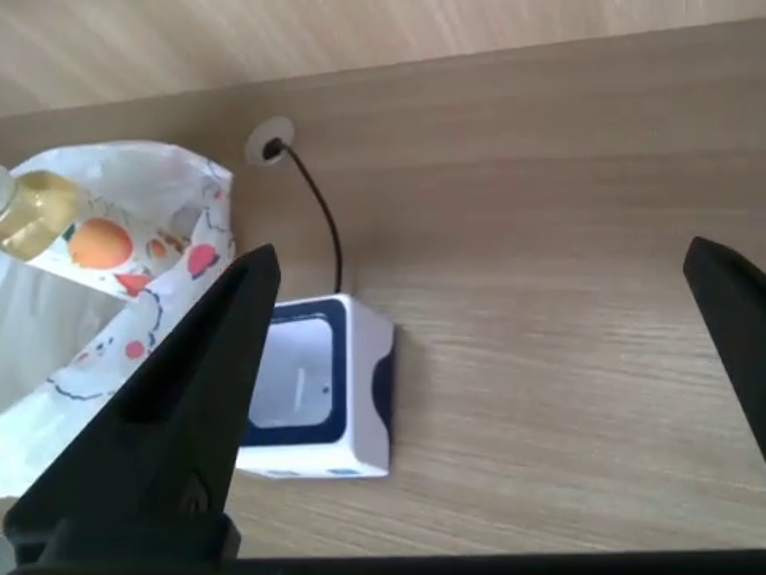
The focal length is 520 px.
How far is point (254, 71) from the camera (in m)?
0.524
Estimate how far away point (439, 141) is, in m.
0.446
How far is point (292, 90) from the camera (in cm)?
54.2
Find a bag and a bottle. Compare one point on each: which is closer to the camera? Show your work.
Bag: at (42, 345), depth ≈ 46.3 cm
Bottle: at (63, 230), depth ≈ 36.9 cm
Compare the depths: 36.9 < 46.3
Closer to the camera: bottle
